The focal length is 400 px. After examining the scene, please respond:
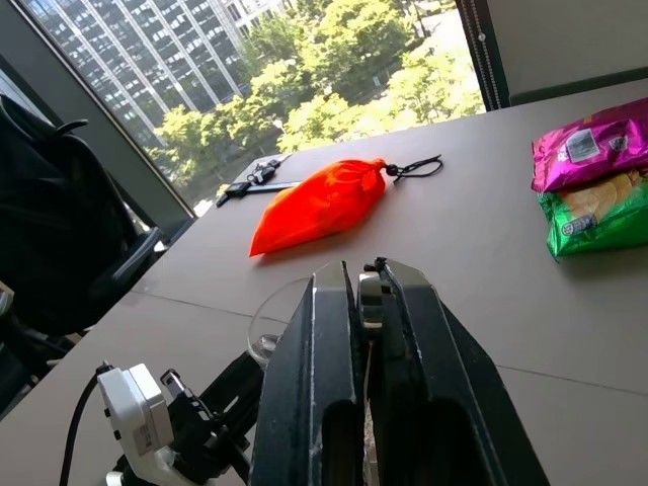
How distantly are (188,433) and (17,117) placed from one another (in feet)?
3.032

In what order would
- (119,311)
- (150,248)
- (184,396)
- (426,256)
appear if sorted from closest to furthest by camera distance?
(184,396) → (426,256) → (119,311) → (150,248)

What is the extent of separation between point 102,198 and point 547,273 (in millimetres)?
904

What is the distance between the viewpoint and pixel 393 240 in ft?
1.452

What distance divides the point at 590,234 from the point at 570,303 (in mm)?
54

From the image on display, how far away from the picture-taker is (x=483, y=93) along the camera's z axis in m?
0.624

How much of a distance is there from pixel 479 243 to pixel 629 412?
0.579 feet

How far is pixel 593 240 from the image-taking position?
29.1 centimetres

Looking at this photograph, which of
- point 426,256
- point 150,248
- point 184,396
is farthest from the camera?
point 150,248

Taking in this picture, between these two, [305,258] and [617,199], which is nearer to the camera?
[617,199]

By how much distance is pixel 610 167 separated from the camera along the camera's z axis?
12.01 inches

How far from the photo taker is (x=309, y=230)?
0.504 meters

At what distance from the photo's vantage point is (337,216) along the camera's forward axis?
19.15 inches

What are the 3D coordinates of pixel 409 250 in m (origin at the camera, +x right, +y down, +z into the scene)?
(0.093, 0.000, 0.414)

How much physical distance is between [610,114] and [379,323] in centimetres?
38.5

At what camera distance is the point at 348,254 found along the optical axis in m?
0.464

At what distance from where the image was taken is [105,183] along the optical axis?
2.967ft

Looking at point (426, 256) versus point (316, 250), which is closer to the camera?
point (426, 256)

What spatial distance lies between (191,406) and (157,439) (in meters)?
0.036

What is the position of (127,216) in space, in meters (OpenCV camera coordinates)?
(-0.445, -0.080, 0.938)

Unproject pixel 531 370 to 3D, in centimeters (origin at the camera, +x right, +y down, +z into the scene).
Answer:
(13.8, 7.8, 26.3)

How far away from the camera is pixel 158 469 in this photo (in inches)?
8.70
